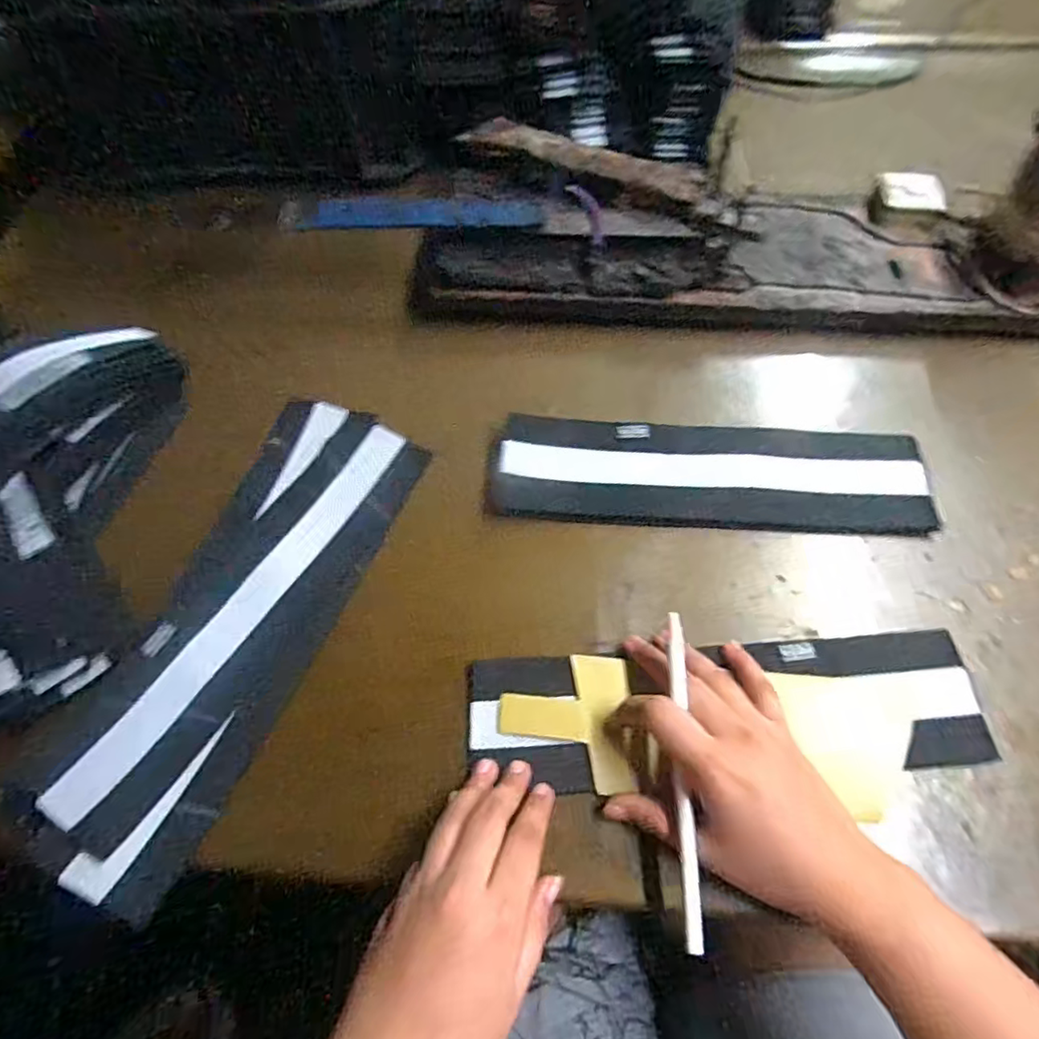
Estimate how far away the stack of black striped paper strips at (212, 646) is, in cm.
39.0
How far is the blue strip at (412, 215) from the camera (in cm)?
50.0
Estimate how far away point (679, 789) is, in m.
0.309
